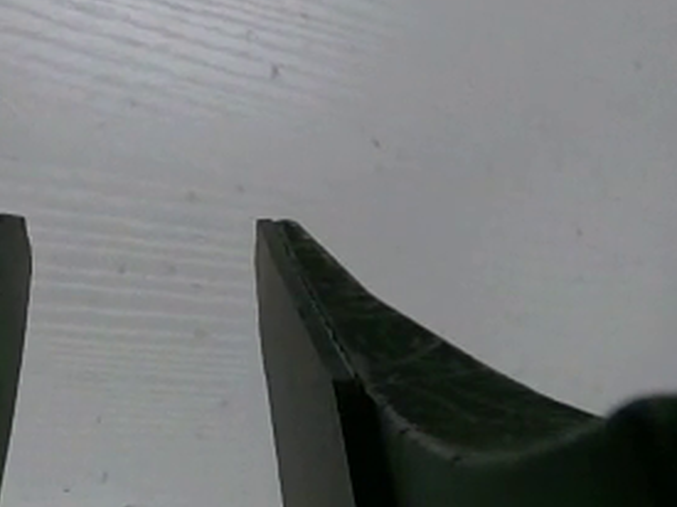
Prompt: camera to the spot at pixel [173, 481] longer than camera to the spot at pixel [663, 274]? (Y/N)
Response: N.

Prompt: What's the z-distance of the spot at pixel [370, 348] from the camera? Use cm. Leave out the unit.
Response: 9.5

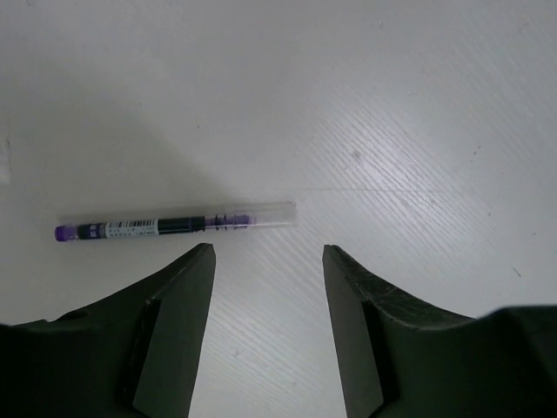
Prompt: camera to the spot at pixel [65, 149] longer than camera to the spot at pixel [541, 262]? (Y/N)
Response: N.

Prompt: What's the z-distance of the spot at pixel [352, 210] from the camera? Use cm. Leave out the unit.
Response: 21.9

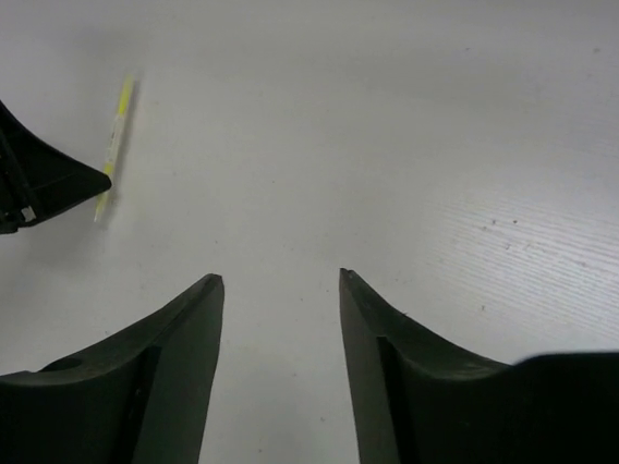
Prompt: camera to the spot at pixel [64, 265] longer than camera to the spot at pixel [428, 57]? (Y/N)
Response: Y.

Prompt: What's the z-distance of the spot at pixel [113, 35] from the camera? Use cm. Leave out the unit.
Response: 44.5

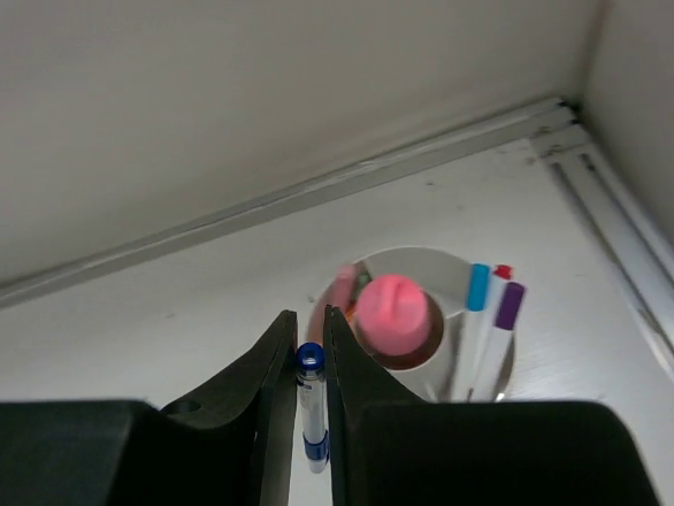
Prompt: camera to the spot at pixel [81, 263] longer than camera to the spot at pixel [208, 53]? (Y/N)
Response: Y.

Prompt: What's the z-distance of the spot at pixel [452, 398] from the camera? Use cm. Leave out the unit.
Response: 28.8

